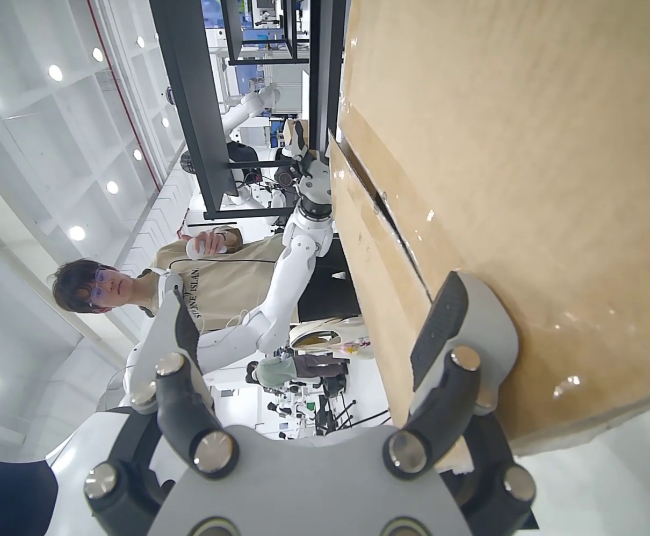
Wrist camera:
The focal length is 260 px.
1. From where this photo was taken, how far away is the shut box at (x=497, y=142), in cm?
7.5 centimetres
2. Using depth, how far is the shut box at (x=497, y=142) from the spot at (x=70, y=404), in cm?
524.6 centimetres
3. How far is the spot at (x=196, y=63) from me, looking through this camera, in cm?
59.9 centimetres
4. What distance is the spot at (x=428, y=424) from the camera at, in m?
0.062 metres
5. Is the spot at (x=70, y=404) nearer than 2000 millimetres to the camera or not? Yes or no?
No
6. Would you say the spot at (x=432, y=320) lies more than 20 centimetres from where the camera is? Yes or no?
No
